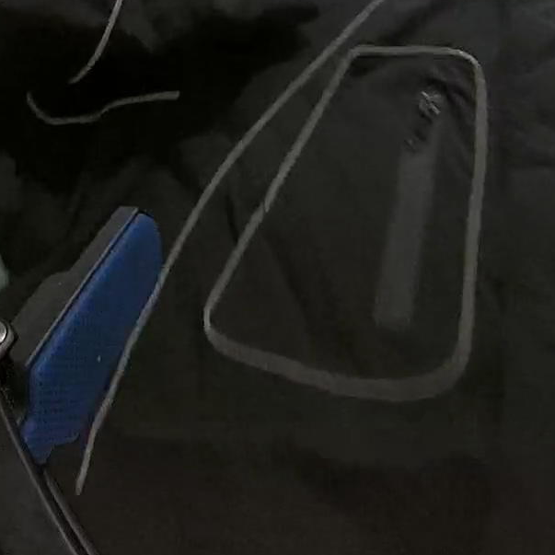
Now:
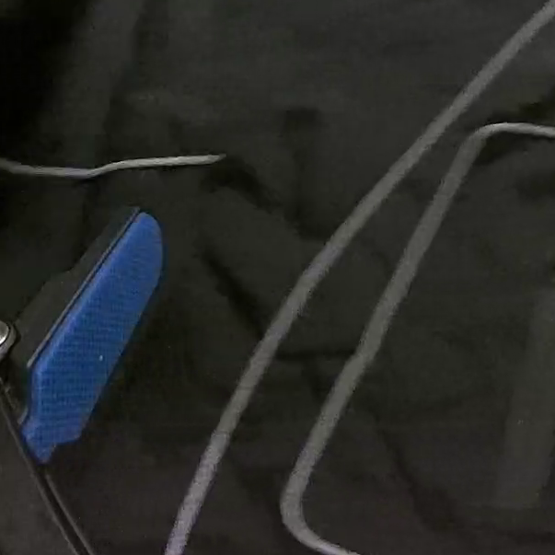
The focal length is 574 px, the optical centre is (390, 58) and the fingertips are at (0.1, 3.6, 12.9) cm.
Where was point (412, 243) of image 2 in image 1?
[304, 129]
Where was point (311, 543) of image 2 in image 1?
[219, 344]
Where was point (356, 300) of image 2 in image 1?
[264, 167]
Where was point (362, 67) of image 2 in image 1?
[271, 30]
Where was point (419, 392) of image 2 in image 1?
[310, 227]
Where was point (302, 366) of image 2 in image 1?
[224, 215]
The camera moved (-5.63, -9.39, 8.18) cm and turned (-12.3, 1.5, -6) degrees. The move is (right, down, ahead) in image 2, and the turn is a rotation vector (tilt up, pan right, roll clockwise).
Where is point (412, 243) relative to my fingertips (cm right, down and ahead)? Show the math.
Match in image 1: (304, 129)
Lens distortion: small
Corrected for the turn = (304, 129) rotated by (12.3, -1.5, 6) degrees = (288, -5)
Disparity in y = -5 - 243 = -248 px
Pixels from centre = -5 - 58 = -63 px
Depth = (focal length * move down - pixels from centre * move ahead) / disparity = (574 * (-9.39) - (-63) * 8.18) / (-248) = (-5389.86 - (-515.34)) / (-248) = -4874.52 / (-248) = 19.7 cm
Right of the camera ~ 0.8 cm
Down from the camera ~ 6.6 cm
From the fingertips = (right, down, depth) - fingertips = (0.8, 6.6, 19.7) - (0.1, 3.6, 12.9) = (0.7, 3.0, 6.8) cm
Between the fingers? no
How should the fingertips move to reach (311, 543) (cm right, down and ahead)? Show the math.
Match in image 1: (219, 344)
Lens distortion: too large to triangulate
Depth ~ 13.8 cm
Right of the camera ~ -2.6 cm
Down from the camera ~ 16.2 cm
From the fingertips = (right, down, depth) - fingertips = (-2.6, 16.2, 13.8) - (0.1, 3.6, 12.9) = (-2.7, 12.6, 0.9) cm
Between the fingers? no
